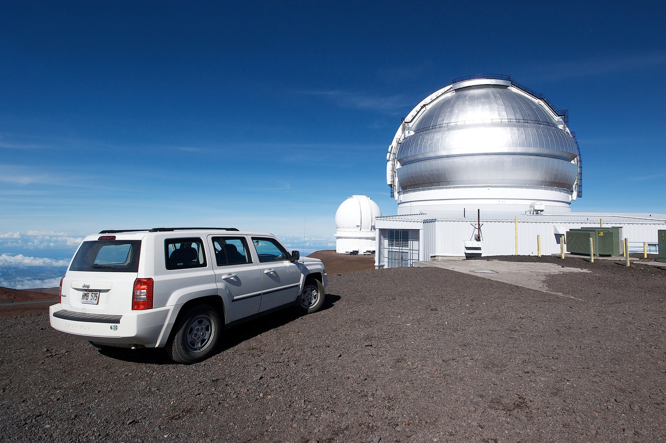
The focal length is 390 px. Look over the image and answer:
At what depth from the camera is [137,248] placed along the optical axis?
4.68m

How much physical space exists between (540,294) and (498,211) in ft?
60.8

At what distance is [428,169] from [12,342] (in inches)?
1048

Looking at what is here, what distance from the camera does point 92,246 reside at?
16.5 feet

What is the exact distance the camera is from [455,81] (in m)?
33.5

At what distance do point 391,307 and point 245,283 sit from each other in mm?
3280

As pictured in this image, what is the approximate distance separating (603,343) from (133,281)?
20.3 ft

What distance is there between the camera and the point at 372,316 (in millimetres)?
7055

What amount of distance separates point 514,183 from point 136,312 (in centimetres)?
2741

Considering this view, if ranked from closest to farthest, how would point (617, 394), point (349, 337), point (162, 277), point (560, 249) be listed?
point (617, 394), point (162, 277), point (349, 337), point (560, 249)

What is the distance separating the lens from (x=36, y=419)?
349cm

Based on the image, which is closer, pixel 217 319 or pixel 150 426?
pixel 150 426

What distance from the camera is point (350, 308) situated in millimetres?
7734

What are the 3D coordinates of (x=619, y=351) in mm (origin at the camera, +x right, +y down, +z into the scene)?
(3744, 1696, 4936)

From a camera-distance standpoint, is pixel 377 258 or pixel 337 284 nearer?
pixel 337 284

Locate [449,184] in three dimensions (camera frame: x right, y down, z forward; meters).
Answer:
(8.67, -2.74, 28.33)

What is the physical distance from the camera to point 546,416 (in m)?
3.27

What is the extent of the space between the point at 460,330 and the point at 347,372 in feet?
8.05

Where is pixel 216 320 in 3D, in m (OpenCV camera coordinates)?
(-1.53, 1.31, 5.18)

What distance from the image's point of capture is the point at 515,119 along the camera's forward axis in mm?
27419

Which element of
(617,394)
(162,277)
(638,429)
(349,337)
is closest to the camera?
(638,429)

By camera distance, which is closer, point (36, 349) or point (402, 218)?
point (36, 349)

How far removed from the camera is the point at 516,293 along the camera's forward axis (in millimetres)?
9299
